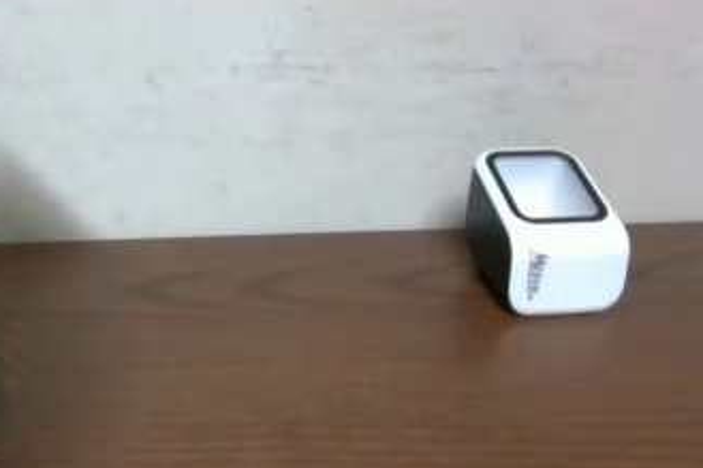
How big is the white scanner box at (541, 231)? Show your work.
Real size ≈ 11.0 cm
Opposite edges: (469, 231), (625, 231)
Size in pixels = 625 − 469 = 156 px
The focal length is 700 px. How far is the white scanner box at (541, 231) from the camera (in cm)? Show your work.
Depth = focal length × real size ÷ size in pixels = 700 × 11.0 ÷ 156 = 49.4 cm
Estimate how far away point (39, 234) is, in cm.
60.4
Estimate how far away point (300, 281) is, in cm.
54.7
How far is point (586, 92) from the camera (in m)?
0.583
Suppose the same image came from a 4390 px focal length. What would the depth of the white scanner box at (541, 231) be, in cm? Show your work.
Depth = focal length × real size ÷ size in pixels = 4390 × 11.0 ÷ 156 = 309.6 cm
